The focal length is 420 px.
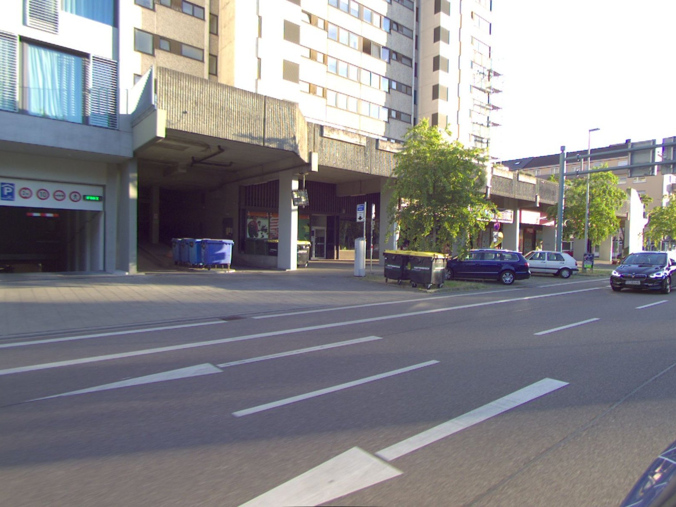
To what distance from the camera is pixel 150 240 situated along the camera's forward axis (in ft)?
88.8

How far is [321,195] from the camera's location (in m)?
28.2

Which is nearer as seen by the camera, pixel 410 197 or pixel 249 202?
pixel 410 197

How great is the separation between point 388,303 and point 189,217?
23040 mm

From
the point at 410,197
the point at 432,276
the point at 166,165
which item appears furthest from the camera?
the point at 166,165

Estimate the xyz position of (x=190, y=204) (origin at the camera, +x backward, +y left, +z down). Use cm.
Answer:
(-3065, 1082, -344)

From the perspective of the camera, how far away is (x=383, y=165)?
860 inches

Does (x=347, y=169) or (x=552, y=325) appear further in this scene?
(x=347, y=169)

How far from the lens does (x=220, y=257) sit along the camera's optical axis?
18.2 meters

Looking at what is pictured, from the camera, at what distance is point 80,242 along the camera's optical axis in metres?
22.3

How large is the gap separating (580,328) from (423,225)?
899 cm

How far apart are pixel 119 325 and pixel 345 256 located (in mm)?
21938

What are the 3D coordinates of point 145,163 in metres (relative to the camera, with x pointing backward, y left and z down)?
(-22.62, 10.44, -4.70)

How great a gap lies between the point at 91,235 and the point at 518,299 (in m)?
18.9

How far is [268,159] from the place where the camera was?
21.2 m

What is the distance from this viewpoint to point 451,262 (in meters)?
19.3

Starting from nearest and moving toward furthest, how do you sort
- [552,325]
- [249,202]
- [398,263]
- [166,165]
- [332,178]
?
[552,325] < [398,263] < [166,165] < [249,202] < [332,178]

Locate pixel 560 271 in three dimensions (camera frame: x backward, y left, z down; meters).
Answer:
(-23.25, -12.26, 0.95)

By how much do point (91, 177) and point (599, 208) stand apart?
2839 cm

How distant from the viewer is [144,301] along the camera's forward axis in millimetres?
10799

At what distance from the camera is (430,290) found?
49.1 ft

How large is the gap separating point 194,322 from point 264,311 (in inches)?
78.3

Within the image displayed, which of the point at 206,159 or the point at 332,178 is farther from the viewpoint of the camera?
the point at 332,178
